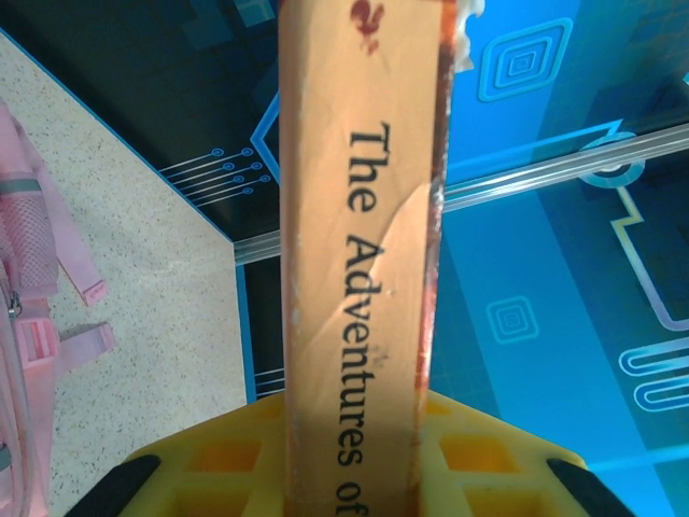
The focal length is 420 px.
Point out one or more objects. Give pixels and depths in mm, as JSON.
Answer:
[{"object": "table", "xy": [141, 238], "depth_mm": 520}, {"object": "student bag", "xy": [22, 260], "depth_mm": 282}]

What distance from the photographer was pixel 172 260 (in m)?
0.584

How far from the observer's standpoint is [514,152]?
75.3 centimetres

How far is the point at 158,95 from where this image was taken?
1.661 ft

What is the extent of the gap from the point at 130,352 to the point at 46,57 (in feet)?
1.058

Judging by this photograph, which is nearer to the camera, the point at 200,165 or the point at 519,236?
the point at 200,165

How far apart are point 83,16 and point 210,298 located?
1.326ft

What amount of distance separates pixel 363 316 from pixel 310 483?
23 millimetres

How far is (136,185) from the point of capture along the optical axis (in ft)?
1.768

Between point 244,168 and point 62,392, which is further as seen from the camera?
point 244,168

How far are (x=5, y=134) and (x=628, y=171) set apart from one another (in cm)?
91.4

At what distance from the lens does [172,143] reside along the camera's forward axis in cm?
58.2

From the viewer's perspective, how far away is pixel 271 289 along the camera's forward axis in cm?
84.9

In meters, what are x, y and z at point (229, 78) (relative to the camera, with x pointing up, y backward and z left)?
(0.218, -0.506, 0.139)

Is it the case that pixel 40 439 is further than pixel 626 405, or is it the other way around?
pixel 626 405

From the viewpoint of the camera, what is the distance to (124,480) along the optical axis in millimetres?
57

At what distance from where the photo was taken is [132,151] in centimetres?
54.8

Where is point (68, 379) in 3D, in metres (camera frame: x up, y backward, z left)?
(-0.106, -0.359, 0.239)
